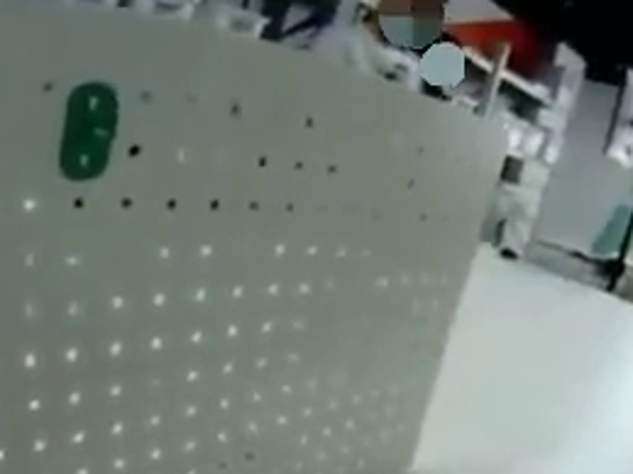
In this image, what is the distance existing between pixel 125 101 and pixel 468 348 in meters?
0.821

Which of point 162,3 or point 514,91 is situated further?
point 514,91

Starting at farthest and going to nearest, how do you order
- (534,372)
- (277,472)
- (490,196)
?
(534,372), (490,196), (277,472)

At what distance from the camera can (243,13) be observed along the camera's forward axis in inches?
86.62

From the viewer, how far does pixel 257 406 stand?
346 mm

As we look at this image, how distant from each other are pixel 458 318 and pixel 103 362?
91.6 centimetres

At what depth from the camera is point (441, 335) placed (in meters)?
0.471

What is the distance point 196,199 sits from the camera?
0.901 feet

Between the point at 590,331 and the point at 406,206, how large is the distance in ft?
3.444

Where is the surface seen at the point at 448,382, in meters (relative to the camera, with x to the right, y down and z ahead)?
(0.201, 0.224, 0.761)

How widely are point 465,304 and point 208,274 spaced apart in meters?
0.999

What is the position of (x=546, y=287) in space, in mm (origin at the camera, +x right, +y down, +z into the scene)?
(744, 153, 1572)

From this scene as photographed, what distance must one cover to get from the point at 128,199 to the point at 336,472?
1.015 ft

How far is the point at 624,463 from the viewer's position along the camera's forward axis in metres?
0.577

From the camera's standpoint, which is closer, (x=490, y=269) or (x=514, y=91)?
(x=490, y=269)

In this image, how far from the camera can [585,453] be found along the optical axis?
59.7cm

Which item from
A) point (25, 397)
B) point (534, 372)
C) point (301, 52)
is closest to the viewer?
point (25, 397)

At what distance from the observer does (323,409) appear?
39.4 centimetres

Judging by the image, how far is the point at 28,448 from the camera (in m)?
0.240

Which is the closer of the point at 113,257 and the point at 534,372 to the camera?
the point at 113,257

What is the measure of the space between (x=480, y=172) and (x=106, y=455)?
0.358m

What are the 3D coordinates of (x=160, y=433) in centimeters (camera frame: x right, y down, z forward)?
(-10.2, 11.4, 29.8)

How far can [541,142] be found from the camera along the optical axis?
4.287 m
